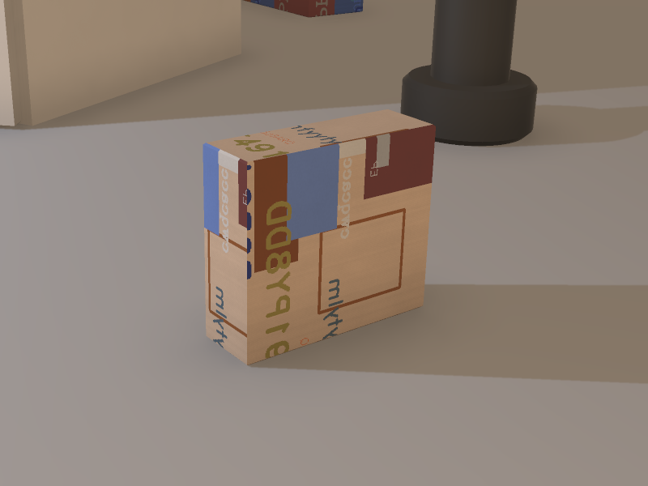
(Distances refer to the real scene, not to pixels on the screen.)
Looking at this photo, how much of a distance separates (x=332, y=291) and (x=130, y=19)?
41.1 cm

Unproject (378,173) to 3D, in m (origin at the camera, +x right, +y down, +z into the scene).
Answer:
(0.021, -0.026, 0.396)

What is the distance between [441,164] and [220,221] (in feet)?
0.880

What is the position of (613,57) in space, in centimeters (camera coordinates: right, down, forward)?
(25.7, -16.5, 92.1)

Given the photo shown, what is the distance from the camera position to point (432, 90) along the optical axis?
0.651 m

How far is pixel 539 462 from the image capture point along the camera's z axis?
0.333 m

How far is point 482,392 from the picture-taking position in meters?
0.373

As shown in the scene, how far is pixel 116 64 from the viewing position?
2.419ft

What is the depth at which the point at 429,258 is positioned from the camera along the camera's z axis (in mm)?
485

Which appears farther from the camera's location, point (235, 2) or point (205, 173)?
point (235, 2)

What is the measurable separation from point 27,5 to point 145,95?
0.127m

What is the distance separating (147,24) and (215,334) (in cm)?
42.1

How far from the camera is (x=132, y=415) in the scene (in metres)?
0.352

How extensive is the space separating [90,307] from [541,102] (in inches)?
17.41

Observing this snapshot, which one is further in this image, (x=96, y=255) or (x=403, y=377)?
(x=96, y=255)

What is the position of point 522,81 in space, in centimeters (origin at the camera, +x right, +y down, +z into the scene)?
(12.9, -10.5, 67.2)

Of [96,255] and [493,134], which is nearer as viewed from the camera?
[96,255]

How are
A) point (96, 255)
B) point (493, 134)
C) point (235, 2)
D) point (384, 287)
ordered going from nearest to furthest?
point (384, 287) < point (96, 255) < point (493, 134) < point (235, 2)

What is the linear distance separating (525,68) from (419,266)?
1.594ft

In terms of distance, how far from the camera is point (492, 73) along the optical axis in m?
0.656

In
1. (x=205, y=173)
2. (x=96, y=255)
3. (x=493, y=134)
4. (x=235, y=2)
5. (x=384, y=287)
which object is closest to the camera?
(x=205, y=173)

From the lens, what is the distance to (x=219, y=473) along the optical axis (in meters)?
0.322

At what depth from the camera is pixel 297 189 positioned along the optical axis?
0.373 meters
